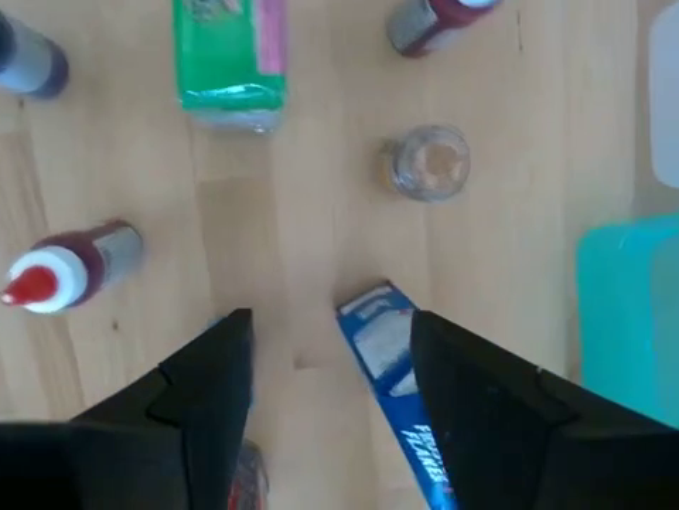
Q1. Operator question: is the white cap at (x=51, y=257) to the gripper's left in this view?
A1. Yes.

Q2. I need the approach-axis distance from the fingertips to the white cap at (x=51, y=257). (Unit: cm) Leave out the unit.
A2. 8.4

